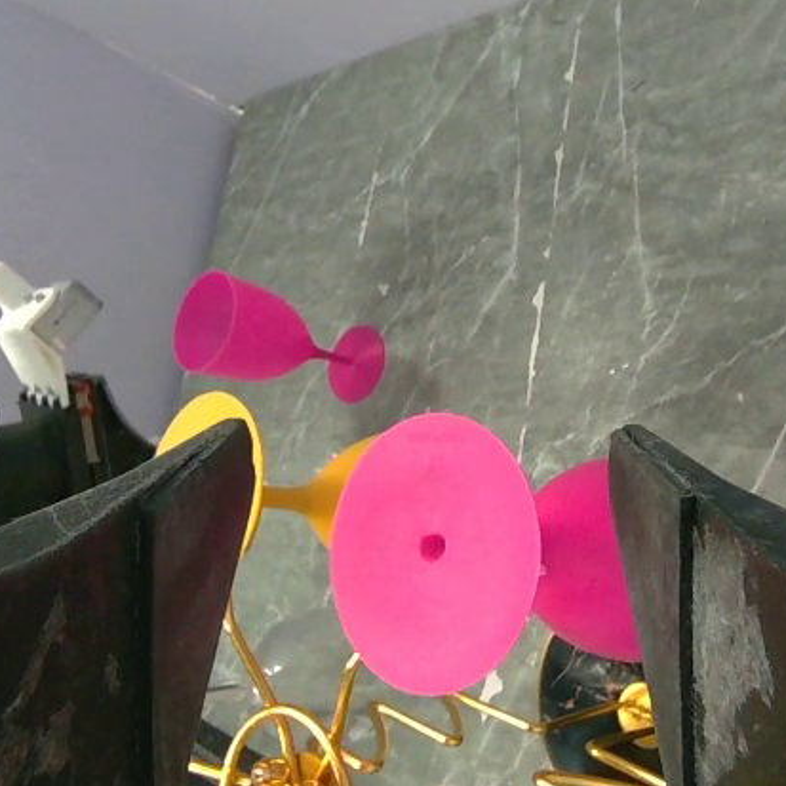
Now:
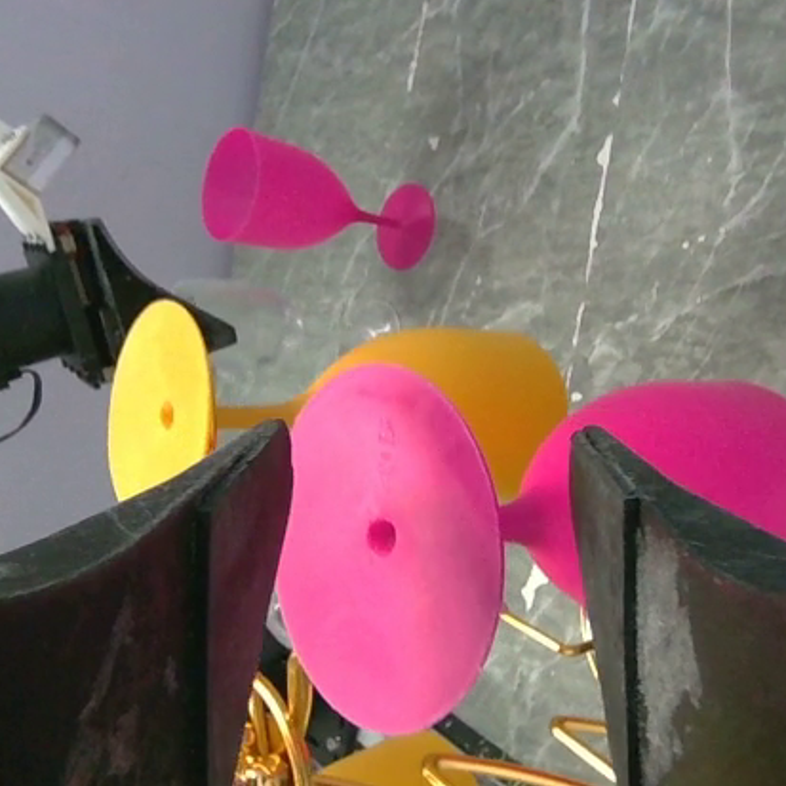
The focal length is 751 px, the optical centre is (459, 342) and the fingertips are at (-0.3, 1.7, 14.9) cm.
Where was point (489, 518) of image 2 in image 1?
[530, 525]
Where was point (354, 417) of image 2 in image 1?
[405, 458]
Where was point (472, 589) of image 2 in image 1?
[513, 579]
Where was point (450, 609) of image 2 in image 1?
[493, 595]
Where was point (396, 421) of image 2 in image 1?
[445, 457]
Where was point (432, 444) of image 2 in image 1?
[479, 472]
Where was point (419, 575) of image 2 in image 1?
[466, 572]
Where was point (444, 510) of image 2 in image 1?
[489, 522]
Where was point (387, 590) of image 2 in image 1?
[437, 585]
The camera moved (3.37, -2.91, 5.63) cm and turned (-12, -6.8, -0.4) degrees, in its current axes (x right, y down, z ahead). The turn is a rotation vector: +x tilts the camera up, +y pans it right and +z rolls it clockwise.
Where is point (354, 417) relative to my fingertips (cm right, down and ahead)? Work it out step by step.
Same point in image 1: (405, 458)
Lens distortion: small
Corrected for the turn = (405, 458) rotated by (12, 6.8, 0.4) degrees = (494, 299)
Parallax in x = 494 - 354 = 140 px
Pixels from centre = 494 - 459 = 35 px
Depth = (focal length * move right - pixels from centre * move ahead) / parallax = (751 * 3.37 - 35 * 5.63) / 140 = (2530.87 - 197.05) / 140 = 2333.82 / 140 = 16.7 cm
Right of the camera = (x - centre x) * depth / focal length = (354 - 459) * 16.7 / 751 = -2.3 cm
Down from the camera = (y - centre y) * depth / focal length = (417 - 342) * 16.7 / 751 = 1.7 cm
From the fingertips = (right, down, depth) - fingertips = (-2.3, 1.7, 16.7) - (-0.3, 1.7, 14.9) = (-2.0, 0.0, 1.8) cm
Between the fingers? maybe
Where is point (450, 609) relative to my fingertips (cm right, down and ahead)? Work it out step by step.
Same point in image 1: (493, 595)
Lens distortion: small
Corrected for the turn = (493, 595) rotated by (12, 6.8, 0.4) degrees = (579, 431)
Parallax in y = 431 - 609 = -178 px
Pixels from centre = 431 - 342 = 89 px
Depth = (focal length * move down - pixels from centre * move ahead) / parallax = (751 * (-2.91) - 89 * 5.63) / (-178) = (-2185.41 - 501.07) / (-178) = -2686.48 / (-178) = 15.1 cm
Right of the camera = (x - centre x) * depth / focal length = (450 - 459) * 15.1 / 751 = -0.2 cm
Down from the camera = (y - centre y) * depth / focal length = (609 - 342) * 15.1 / 751 = 5.4 cm
From the fingertips = (right, down, depth) - fingertips = (-0.2, 5.4, 15.1) - (-0.3, 1.7, 14.9) = (0.1, 3.7, 0.2) cm
Between the fingers? no
